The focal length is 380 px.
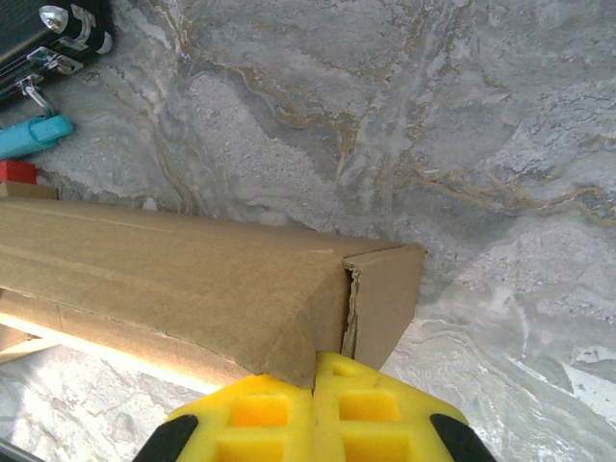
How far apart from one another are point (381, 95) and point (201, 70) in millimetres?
167

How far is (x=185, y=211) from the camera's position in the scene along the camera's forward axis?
0.336 m

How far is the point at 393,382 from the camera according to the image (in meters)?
0.075

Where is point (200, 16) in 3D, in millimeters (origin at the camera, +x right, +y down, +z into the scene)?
(-97, -191, 331)

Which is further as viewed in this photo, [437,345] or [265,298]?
[437,345]

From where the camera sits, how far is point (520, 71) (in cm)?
22.9

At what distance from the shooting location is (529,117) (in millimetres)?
227

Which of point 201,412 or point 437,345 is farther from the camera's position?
point 437,345

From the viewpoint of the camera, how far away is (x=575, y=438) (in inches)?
8.54

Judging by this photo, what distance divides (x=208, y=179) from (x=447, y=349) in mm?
231

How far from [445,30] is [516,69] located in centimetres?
5.3

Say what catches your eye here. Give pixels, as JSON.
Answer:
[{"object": "box", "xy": [193, 279]}]

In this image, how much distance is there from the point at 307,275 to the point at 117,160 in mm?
336

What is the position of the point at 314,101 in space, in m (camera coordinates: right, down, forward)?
(0.004, -0.099, 0.286)

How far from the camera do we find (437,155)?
0.249 metres

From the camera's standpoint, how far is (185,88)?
13.29 inches

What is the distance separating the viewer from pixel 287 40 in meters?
0.295
